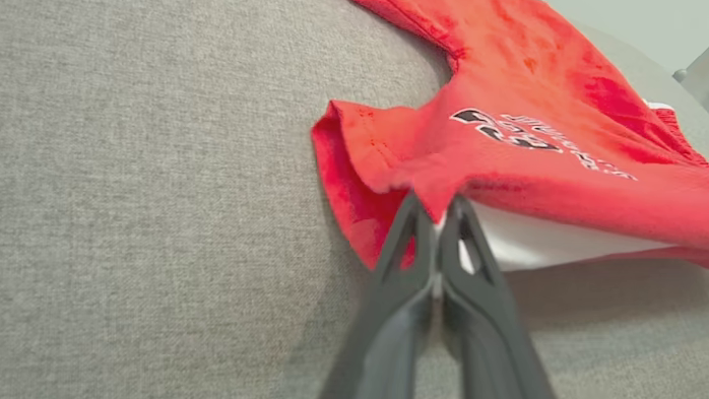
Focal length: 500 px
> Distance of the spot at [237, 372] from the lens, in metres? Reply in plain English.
Its depth is about 0.15 meters.
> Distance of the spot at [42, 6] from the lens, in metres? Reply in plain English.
Its depth is about 0.19 meters.
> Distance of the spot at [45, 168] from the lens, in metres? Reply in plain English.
Its depth is about 0.16 meters.
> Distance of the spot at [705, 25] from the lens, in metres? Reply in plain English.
Its depth is about 0.98 meters.
